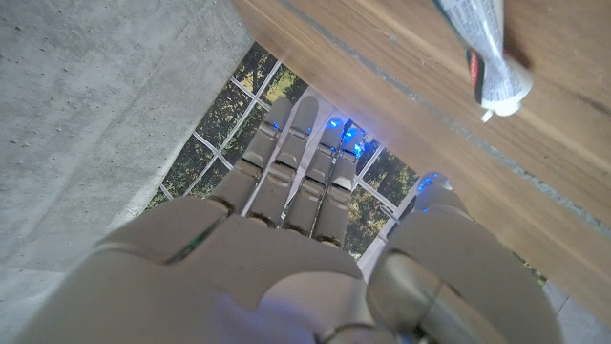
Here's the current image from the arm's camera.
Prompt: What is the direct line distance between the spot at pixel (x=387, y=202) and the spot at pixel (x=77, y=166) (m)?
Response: 0.746 m

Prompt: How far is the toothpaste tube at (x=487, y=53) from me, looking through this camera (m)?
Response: 0.146 m

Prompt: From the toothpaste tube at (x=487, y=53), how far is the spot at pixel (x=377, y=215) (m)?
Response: 0.437 m

